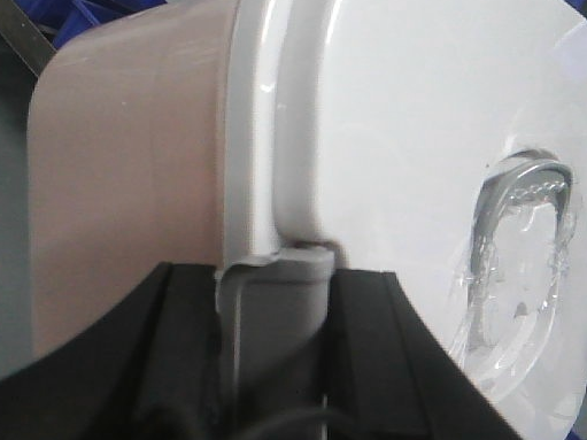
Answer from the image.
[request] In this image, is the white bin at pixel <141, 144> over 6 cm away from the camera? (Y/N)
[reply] Y
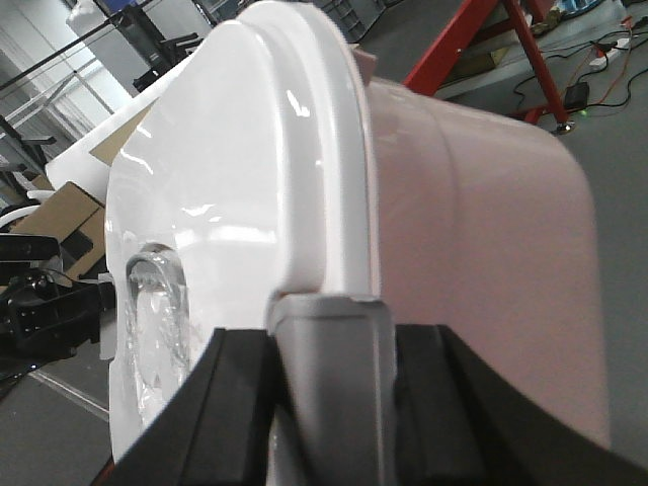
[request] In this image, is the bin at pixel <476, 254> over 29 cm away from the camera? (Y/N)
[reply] N
